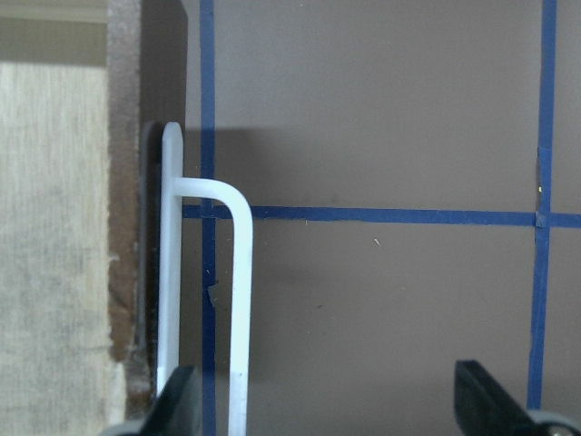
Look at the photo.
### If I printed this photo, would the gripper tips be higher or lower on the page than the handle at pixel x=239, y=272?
lower

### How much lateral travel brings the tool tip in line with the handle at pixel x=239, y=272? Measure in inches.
left: 1.4 in

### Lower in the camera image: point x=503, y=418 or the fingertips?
point x=503, y=418

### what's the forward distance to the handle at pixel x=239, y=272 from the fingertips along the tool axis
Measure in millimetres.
22 mm

